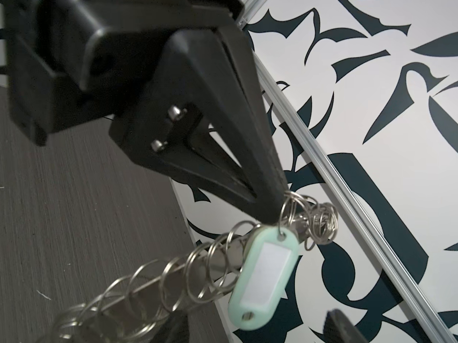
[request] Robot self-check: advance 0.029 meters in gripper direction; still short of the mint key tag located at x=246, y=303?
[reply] no
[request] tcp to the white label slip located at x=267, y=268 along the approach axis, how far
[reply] 0.8 inches
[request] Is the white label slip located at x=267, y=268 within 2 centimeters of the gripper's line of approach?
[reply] yes
